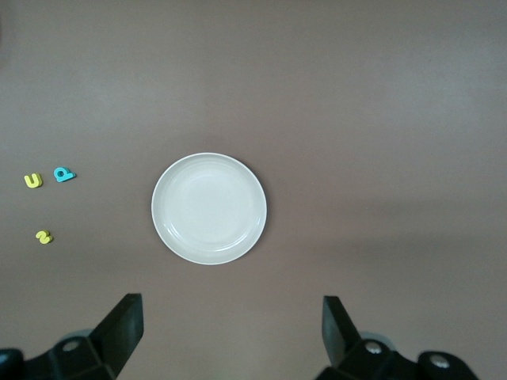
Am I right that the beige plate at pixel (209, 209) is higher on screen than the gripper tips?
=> Yes.
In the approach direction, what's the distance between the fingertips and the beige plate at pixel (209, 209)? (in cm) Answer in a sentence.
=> To be level with the beige plate, the gripper must still advance 38.5cm.
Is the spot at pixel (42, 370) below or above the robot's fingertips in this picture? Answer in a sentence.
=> In the picture, the spot at pixel (42, 370) is below the robot's fingertips.
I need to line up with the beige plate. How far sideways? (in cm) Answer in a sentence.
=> Measured left/right from the fingertips, the beige plate sits 6.7cm left.
